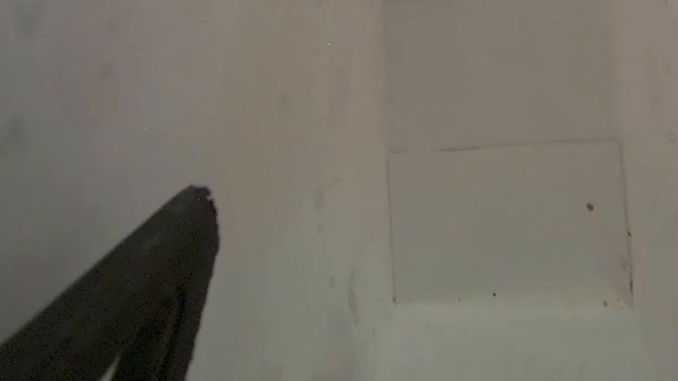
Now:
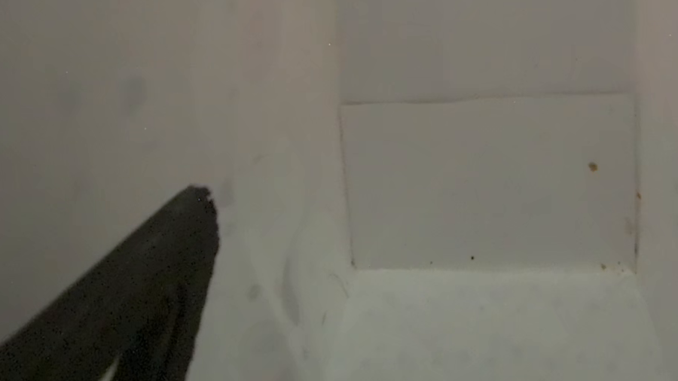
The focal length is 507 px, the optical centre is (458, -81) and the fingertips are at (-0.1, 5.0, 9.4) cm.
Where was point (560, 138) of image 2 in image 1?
[561, 182]
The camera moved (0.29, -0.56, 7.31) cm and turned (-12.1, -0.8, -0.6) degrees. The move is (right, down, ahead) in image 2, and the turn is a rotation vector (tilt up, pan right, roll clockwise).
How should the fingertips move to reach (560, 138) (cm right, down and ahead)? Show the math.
Same point in image 1: (561, 182)
Lens distortion: small, but non-square pixels can throw off triangulation
Depth ≈ 20.2 cm
Right of the camera ≈ 4.1 cm
Down from the camera ≈ 8.2 cm
Offset = (right, down, depth) - fingertips = (4.1, 8.2, 20.2) - (-0.1, 5.0, 9.4) = (4.2, 3.2, 10.8) cm
Between the fingers? no
